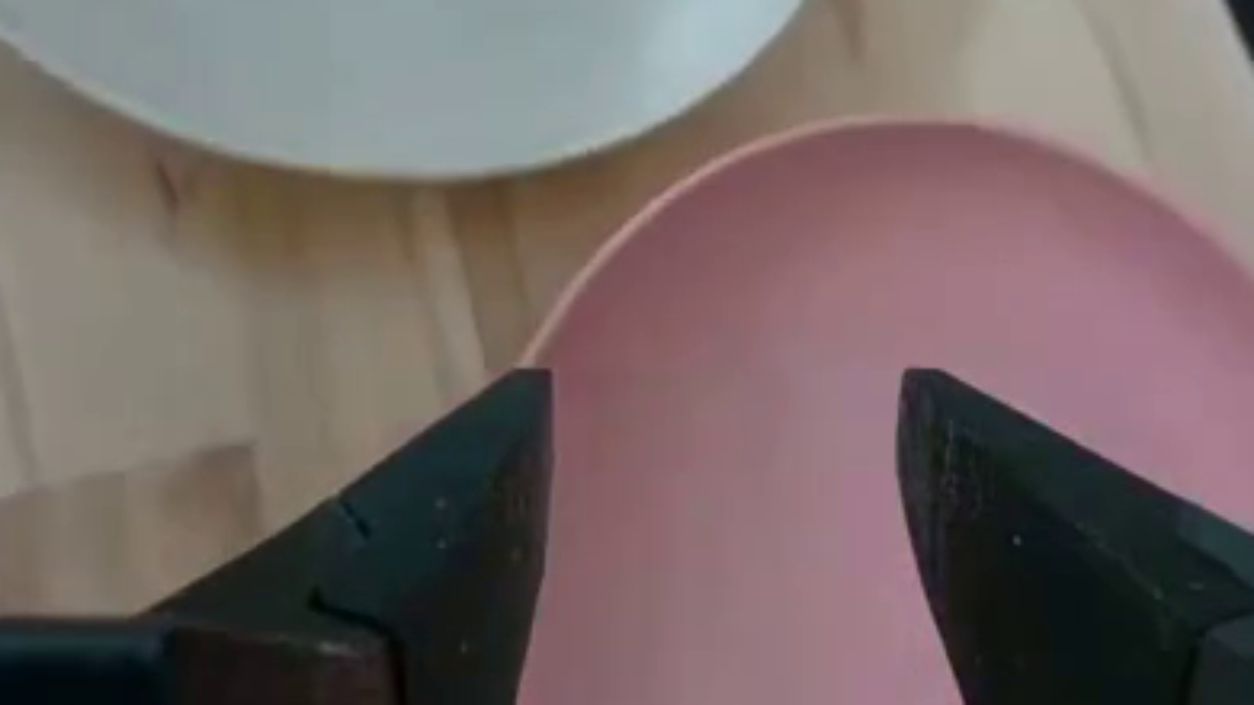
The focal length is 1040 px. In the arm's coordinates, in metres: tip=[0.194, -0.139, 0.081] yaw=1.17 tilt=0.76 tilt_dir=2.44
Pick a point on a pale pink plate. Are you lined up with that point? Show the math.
Pale pink plate: pixel (877, 248)
Going straight down, the gripper lands at: (561, 517)
Offset right in the picture ≈ 0.069 m
Offset up in the picture ≈ 0.060 m
Picture right, in the arm's axes = (cos(yaw), sin(yaw)) = (cos(1.17), sin(1.17)) = (0.390, 0.921)
Picture up, in the arm's axes = (-sin(yaw), cos(yaw)) = (-0.921, 0.390)
Move = offset right × picture right + offset up × picture up = 0.069 × (0.390, 0.921) + 0.060 × (-0.921, 0.390) = (-0.028, 0.087) m
Goal = tip + move = (0.194, -0.139) + (-0.028, 0.087) = (0.166, -0.052) m
Distance to move = √((-0.028)² + 0.087²) = 0.091 m
Lined up (within 0.02 m)? 0.091 ≥ 0.02, so no
